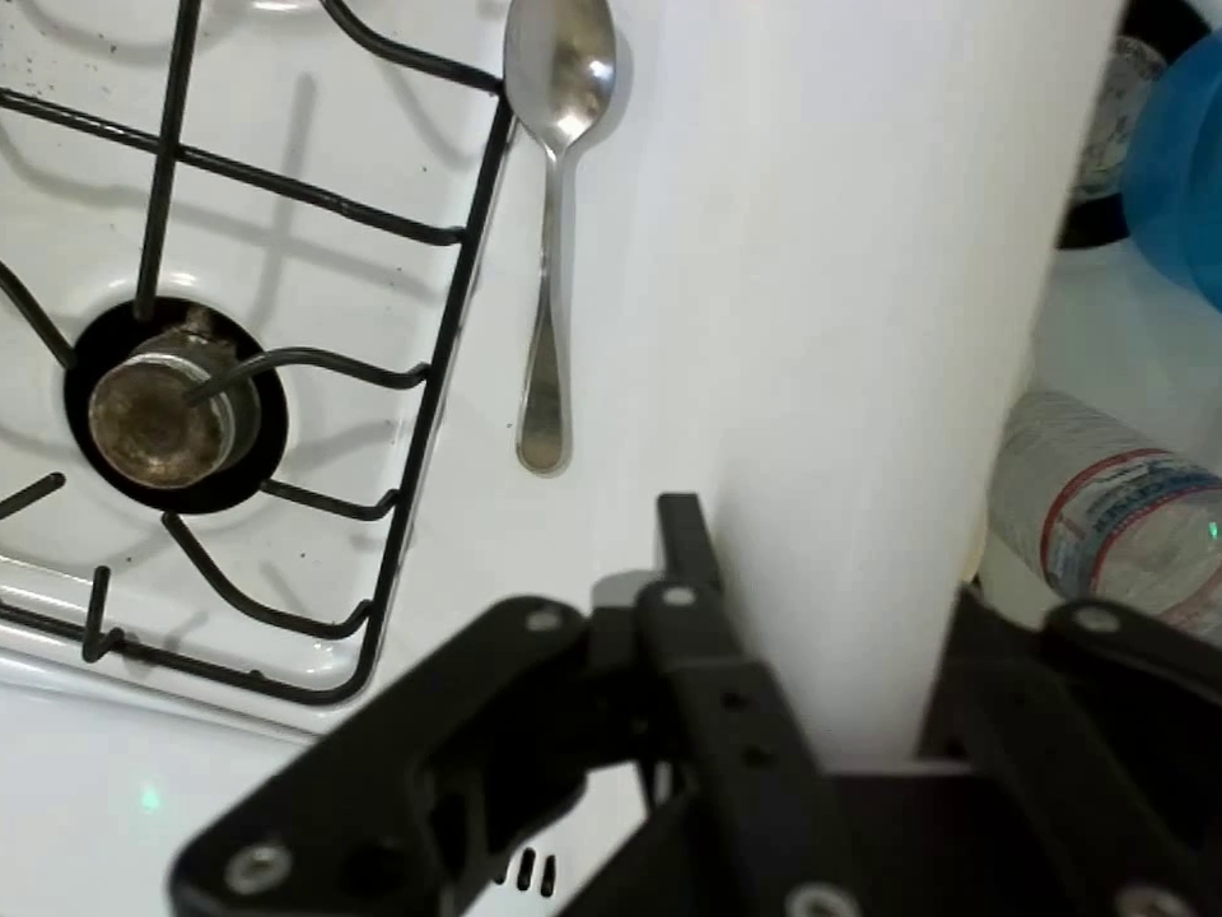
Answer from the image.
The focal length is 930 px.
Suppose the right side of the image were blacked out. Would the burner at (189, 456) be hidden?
no
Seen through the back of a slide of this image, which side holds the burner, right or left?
right
